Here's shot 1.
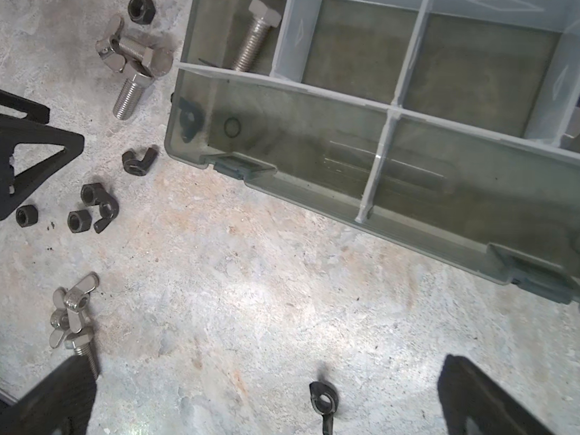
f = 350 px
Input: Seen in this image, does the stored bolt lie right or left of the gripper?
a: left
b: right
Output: a
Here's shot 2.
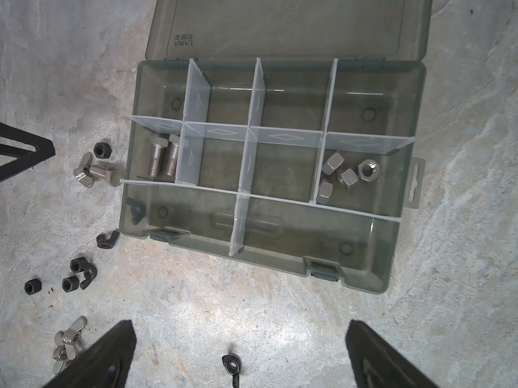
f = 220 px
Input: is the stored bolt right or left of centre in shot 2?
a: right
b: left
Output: b
